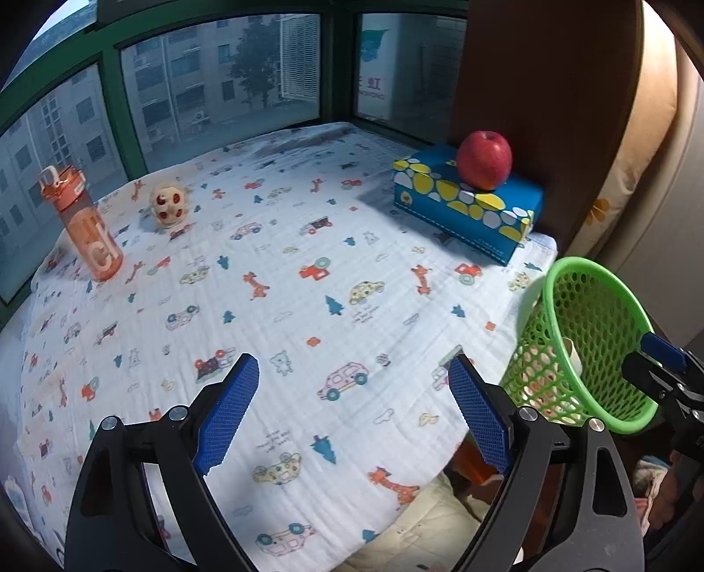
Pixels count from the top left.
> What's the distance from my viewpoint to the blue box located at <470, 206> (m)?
0.338
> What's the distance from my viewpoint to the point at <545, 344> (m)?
0.256
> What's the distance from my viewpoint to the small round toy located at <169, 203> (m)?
0.379
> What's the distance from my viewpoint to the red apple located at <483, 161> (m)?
0.301
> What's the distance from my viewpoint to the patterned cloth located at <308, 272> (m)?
0.353
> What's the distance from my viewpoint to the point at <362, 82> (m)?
0.871
